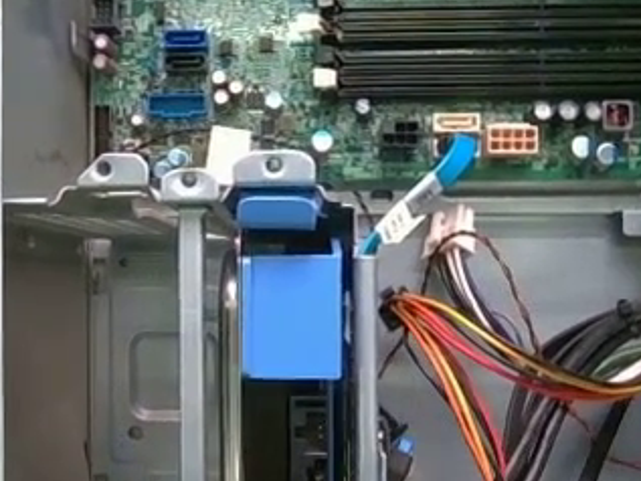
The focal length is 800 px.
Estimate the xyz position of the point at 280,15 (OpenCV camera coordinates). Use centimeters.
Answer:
(-1.6, -8.7, 31.2)

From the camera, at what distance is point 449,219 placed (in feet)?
1.020

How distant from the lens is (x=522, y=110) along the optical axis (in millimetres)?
310

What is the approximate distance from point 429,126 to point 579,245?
7.6cm

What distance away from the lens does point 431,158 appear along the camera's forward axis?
1.019 feet

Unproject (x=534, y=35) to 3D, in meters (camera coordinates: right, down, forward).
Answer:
(0.079, -0.076, 0.307)

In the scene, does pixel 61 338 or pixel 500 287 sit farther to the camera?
pixel 500 287

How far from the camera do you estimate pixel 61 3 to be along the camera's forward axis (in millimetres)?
282

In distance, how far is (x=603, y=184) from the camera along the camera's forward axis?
319mm

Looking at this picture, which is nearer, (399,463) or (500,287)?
(399,463)

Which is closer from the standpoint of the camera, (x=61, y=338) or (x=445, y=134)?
(x=61, y=338)

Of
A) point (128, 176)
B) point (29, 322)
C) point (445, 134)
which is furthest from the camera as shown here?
point (445, 134)

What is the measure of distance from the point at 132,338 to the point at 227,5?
0.451ft

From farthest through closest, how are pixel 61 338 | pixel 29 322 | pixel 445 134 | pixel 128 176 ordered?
pixel 445 134 > pixel 61 338 > pixel 29 322 > pixel 128 176

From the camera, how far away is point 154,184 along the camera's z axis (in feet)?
0.559

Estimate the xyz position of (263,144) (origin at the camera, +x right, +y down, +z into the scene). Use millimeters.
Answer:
(-22, -37, 310)

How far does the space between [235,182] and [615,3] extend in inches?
8.14

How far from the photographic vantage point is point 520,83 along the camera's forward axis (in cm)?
30.8

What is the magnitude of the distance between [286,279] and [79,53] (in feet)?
0.567

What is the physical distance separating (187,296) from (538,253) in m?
0.189

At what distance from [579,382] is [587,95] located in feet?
0.385

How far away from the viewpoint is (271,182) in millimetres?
167

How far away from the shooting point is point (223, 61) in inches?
12.24
